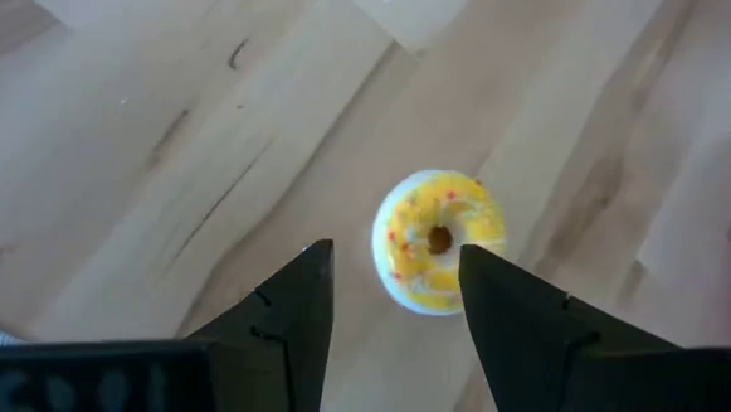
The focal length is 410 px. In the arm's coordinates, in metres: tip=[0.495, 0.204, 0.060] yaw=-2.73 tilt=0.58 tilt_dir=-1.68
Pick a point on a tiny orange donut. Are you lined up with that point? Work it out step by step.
Tiny orange donut: at (439, 214)
Where the gripper would land: (380, 258)
Error right in the image: about 0.019 m
Error up in the image: about 0.014 m
Image right, in the arm's axes = (cos(yaw), sin(yaw)) = (cos(-2.73), sin(-2.73)) = (-0.916, -0.400)
Image up, in the arm's axes = (-sin(yaw), cos(yaw)) = (0.400, -0.916)
Move = error right * image right + error up * image up = 0.019 * (-0.916, -0.400) + 0.014 * (0.400, -0.916) = (-0.012, -0.020) m
Goal = tip + move = (0.495, 0.204) + (-0.012, -0.020) = (0.483, 0.184) m
Length of the move = sqrt((-0.012)^2 + (-0.020)^2) = 0.023 m
Lined up (within 0.02 m)? 0.023 >= 0.02, so no
